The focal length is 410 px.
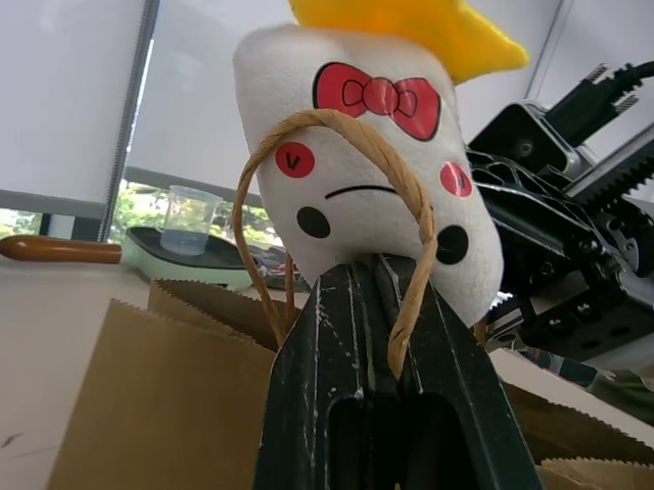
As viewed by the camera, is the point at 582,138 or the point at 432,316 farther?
the point at 582,138

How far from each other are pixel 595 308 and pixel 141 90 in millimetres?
750

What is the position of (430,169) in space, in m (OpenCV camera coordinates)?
(0.023, -0.016, 0.091)

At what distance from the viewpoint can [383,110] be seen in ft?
0.30

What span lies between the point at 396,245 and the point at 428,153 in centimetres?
2.3

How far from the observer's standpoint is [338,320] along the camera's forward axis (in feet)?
0.21

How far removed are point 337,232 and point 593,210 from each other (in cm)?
8.7

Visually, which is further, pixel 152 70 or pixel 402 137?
pixel 152 70

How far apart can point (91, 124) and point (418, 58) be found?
28.02 inches

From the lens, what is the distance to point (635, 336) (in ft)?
0.41

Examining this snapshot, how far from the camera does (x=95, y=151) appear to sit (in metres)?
0.67

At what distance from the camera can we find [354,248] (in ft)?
0.30

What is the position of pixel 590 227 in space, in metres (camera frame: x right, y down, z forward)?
(0.074, -0.004, 0.115)

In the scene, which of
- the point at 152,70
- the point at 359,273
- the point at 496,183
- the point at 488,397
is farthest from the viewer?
the point at 152,70

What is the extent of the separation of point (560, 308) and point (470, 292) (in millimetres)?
40

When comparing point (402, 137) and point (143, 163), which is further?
point (143, 163)

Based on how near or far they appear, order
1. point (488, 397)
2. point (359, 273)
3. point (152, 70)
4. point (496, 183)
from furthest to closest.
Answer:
point (152, 70)
point (496, 183)
point (359, 273)
point (488, 397)

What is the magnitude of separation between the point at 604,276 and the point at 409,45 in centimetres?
8.1

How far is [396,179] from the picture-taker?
0.08 m

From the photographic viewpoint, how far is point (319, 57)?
3.62 inches

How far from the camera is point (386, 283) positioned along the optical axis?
76mm

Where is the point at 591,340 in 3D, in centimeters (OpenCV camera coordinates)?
(8.0, 3.1, 12.3)

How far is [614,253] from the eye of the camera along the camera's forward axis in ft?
0.37
